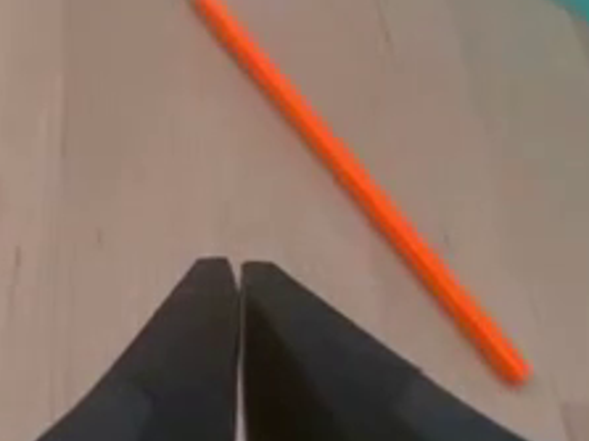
Is the surface at (474, 48) nearer the camera than the surface at (315, 410), or is it the reverse?
Options: the surface at (474, 48) | the surface at (315, 410)
the surface at (315, 410)
Estimate the distance from the camera to the surface at (474, 265).
Options: 27.2 cm | 12.9 cm | 57.5 cm
27.2 cm
Which is more close to camera, the surface at (392, 33) or the surface at (64, 378)?
Options: the surface at (392, 33) | the surface at (64, 378)
the surface at (64, 378)
For this image, determine the depth of the surface at (447, 35).
Options: 16.1 cm | 63.4 cm | 31.9 cm
31.9 cm
For this image, is the surface at (445, 437) less than 10 cm away from the camera?
Options: No | Yes
Yes
Tell me how far it is between the surface at (474, 265) and the surface at (392, 33).
Options: 9.3 cm | 15.0 cm | 24.2 cm
9.3 cm
